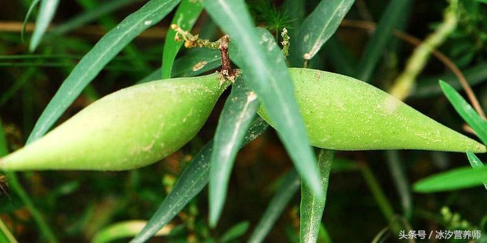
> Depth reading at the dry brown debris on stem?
21 cm
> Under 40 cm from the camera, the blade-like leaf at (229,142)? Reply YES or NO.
YES
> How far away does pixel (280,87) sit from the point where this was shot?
18 cm
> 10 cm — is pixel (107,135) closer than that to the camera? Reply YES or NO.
NO
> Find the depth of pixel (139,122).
19 cm
